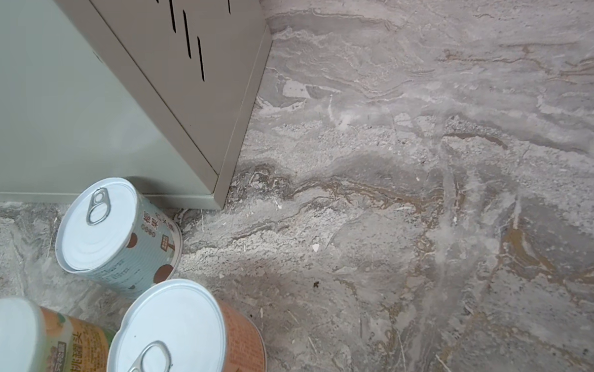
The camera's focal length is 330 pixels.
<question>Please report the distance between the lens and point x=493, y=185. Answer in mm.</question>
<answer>237 millimeters</answer>
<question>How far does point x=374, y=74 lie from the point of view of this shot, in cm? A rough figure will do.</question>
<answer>32 centimeters</answer>
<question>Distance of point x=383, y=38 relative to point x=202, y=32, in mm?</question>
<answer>177 millimeters</answer>
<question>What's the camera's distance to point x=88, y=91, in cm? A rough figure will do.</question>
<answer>19 centimeters</answer>
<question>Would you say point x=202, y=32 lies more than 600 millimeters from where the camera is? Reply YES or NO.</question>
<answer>NO</answer>
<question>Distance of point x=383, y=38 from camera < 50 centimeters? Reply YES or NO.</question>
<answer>YES</answer>
